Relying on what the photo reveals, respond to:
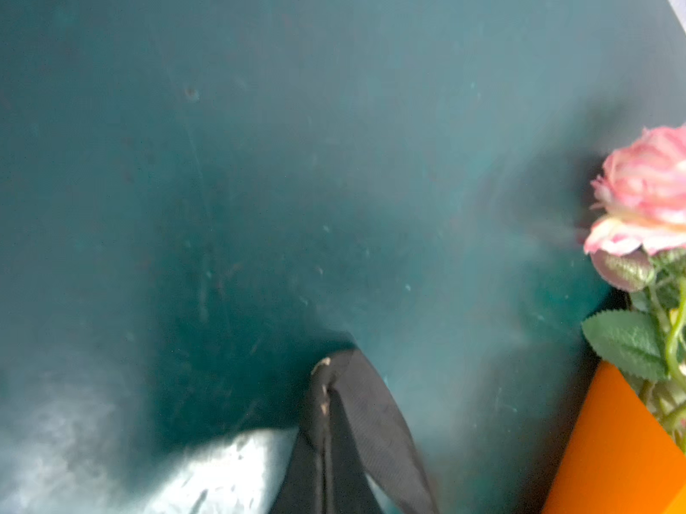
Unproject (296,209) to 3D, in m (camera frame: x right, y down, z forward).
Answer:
(-0.014, -0.013, 0.081)

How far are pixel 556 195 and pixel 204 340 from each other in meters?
0.15

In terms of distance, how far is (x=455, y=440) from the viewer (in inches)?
4.99

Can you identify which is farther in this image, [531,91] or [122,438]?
[531,91]

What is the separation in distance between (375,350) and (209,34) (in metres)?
0.10

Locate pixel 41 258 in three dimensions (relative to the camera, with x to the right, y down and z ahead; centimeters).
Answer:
(-6.6, 0.0, 5.8)

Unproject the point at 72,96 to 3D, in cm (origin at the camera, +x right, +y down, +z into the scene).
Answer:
(-5.7, -3.2, 5.6)

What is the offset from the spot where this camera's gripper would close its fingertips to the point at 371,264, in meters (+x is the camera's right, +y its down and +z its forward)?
(0.017, -0.046, 0.000)

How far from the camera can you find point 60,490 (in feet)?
0.22

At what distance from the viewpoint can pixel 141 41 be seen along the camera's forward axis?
60 millimetres

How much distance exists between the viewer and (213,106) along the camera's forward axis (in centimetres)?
6.8

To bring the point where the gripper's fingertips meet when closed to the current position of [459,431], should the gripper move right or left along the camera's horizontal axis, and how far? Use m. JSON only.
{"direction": "right", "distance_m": 0.056}

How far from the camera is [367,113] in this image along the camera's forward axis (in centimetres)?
8.6

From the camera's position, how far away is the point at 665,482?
0.437 feet

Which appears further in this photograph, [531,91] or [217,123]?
[531,91]

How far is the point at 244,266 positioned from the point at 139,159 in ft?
0.11

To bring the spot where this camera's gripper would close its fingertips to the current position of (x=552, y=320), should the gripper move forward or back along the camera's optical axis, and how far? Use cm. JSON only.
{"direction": "forward", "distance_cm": 4.9}

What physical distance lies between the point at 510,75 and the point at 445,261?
68mm

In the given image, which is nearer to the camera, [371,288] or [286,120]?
[286,120]

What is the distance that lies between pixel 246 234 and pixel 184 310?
0.079ft

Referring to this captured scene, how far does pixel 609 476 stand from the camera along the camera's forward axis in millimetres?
148

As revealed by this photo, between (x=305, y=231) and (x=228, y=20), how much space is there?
2.05 inches

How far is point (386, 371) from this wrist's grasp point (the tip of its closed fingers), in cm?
2.7

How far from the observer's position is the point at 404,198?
97 mm

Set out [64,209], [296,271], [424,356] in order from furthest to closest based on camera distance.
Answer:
1. [424,356]
2. [296,271]
3. [64,209]

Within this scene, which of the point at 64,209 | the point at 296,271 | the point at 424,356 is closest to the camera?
the point at 64,209

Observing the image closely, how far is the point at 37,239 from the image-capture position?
0.187 ft
